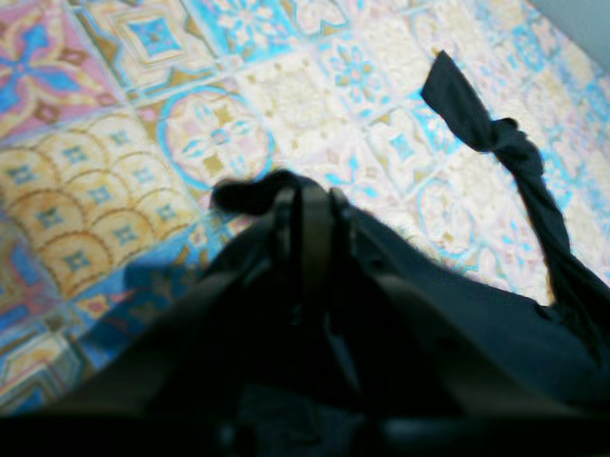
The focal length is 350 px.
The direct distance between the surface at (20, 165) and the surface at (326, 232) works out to 19.6 centimetres.
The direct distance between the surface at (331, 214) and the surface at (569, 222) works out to 54.4 centimetres.
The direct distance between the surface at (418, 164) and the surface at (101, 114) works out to 28.8 centimetres.
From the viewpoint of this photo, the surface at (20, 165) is 19.7 centimetres away.
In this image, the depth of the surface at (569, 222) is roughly 49.5 centimetres.
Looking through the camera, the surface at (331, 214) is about 10.5 centimetres away.
